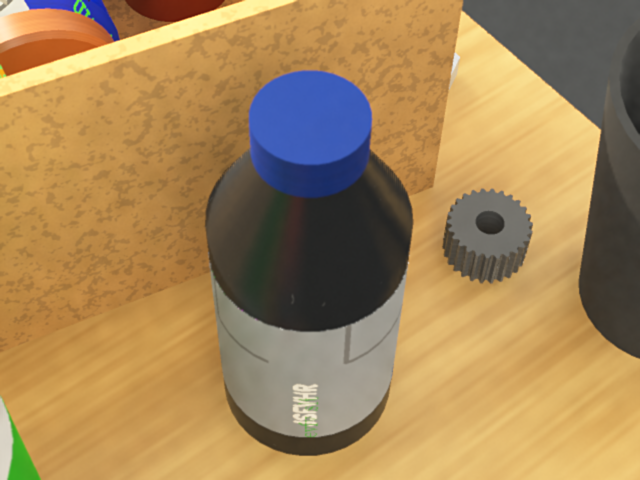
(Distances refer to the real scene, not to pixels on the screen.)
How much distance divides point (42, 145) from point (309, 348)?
95mm

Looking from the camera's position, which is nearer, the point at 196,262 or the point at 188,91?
the point at 188,91

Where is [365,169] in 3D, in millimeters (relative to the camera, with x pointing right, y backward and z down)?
(12, -288, -18)

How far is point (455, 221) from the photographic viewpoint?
40.7cm

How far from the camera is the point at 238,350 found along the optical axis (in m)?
0.33

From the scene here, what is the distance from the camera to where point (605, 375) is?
0.39 m

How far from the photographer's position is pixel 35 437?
376 millimetres

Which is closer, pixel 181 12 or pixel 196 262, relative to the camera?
pixel 196 262

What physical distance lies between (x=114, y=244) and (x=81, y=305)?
0.03 metres

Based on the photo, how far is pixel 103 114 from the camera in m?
0.32

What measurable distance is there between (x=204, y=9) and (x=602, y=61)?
4.105ft

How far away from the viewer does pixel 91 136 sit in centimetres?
32.9

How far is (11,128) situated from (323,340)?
10.4 cm

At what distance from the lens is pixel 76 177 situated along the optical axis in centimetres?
34.0

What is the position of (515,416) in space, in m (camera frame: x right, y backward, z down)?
(0.066, -0.383, 0.059)

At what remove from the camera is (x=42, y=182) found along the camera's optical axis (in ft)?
1.10

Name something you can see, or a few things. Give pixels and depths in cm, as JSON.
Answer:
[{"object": "bottle", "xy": [308, 267], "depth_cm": 28.9}]
